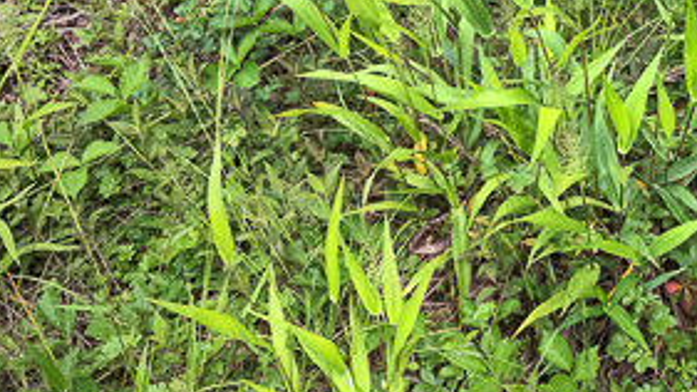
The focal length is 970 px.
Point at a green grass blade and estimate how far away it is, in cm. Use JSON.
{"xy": [219, 212], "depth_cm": 99.1}
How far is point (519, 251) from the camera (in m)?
1.118
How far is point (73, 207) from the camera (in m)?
1.219
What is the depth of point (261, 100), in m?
1.308
